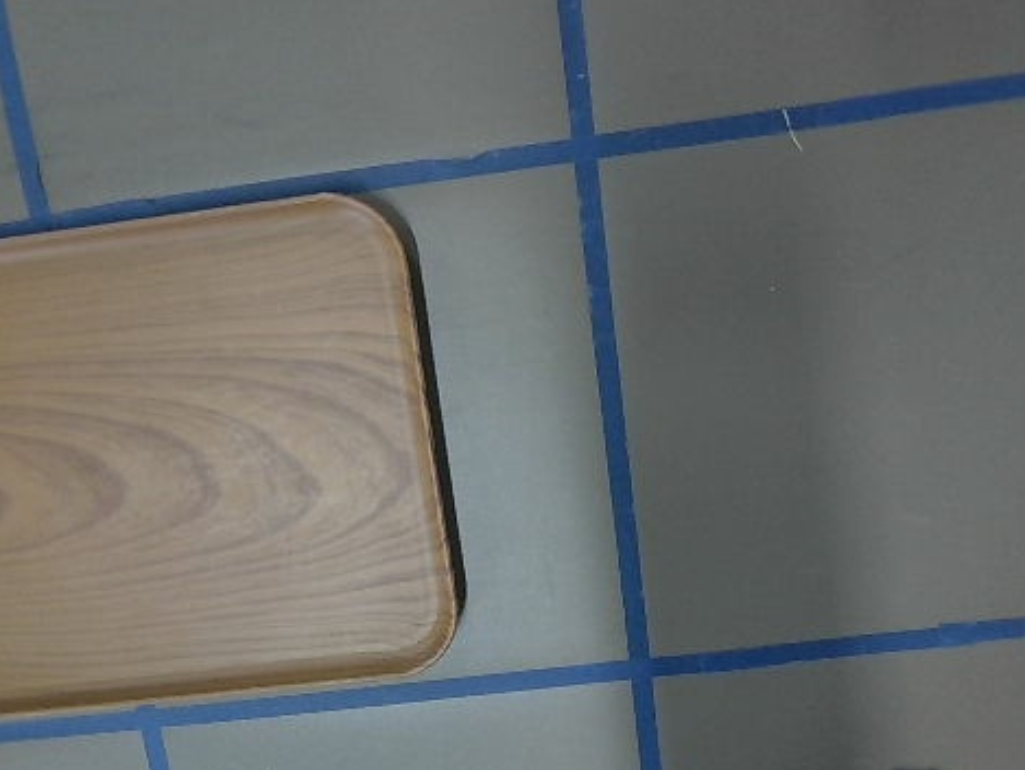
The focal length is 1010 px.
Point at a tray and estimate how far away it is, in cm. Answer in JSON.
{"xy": [116, 464], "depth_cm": 46.9}
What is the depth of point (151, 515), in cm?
47.4
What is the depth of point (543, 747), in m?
0.492
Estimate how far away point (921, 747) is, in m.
0.482
